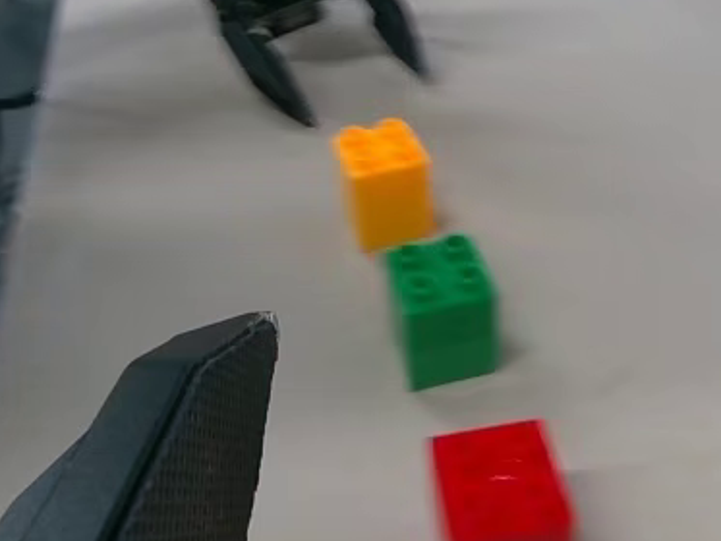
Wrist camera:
[request] Which would the camera see as farther away: point (366, 136) or point (234, 370)?
[reply] Point (366, 136) is deeper.
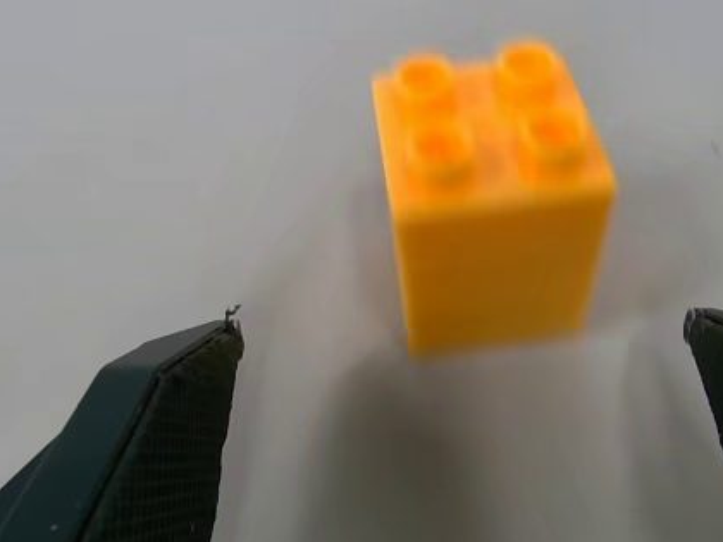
[request] Which would the camera see as farther away: point (682, 272) or point (568, 518)?
[reply] Point (682, 272) is deeper.
